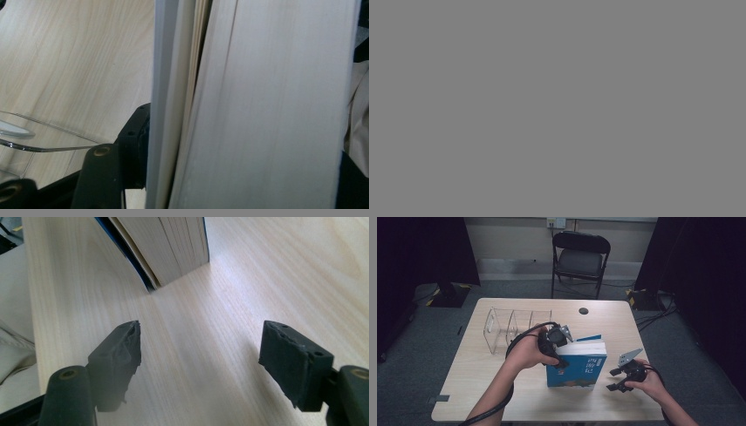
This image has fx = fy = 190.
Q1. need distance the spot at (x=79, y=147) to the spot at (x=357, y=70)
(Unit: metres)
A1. 0.494 metres.

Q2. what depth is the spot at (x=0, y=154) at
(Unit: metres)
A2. 0.269 metres.

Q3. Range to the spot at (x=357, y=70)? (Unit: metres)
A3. 0.347 metres.

